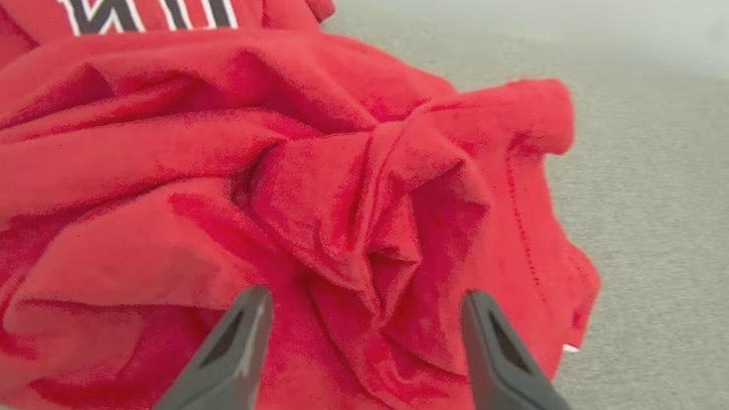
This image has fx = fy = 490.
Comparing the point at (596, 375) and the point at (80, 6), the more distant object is the point at (596, 375).
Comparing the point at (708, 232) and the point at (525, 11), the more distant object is the point at (525, 11).
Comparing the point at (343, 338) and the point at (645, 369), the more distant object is the point at (645, 369).
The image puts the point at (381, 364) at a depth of 13.2 cm.
